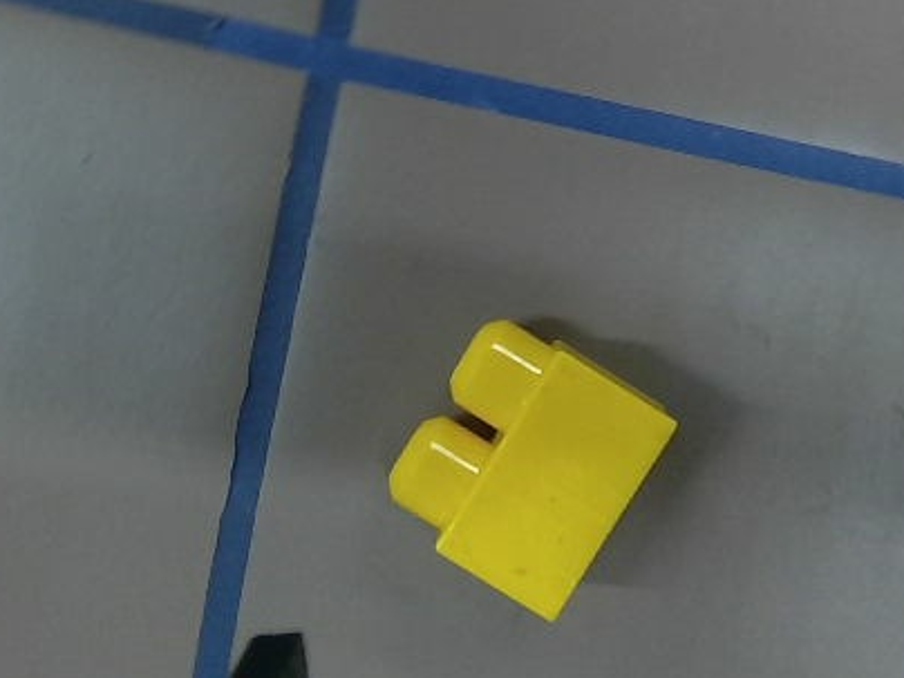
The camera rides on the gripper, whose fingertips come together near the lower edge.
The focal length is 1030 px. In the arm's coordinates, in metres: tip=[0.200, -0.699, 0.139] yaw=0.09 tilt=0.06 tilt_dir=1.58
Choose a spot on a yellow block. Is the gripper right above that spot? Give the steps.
Yellow block: pixel (522, 504)
Spot straight below the gripper: (595, 485)
Gap right in the image ≈ -0.018 m
Gap up in the image ≈ -0.004 m
Image right, in the arm's axes = (cos(yaw), sin(yaw)) = (cos(0.09), sin(0.09)) = (0.996, 0.090)
Image up, in the arm's axes = (-sin(yaw), cos(yaw)) = (-0.090, 0.996)
Move = gap right * image right + gap up * image up = -0.018 * (0.996, 0.090) + (-0.004) * (-0.090, 0.996) = (-0.018, -0.006) m
Target = tip + move = (0.200, -0.699) + (-0.018, -0.006) = (0.182, -0.705) m
Distance to move = sqrt((-0.018)^2 + (-0.006)^2) = 0.019 m
Lined up (within 0.02 m)? 0.019 < 0.02, so yes
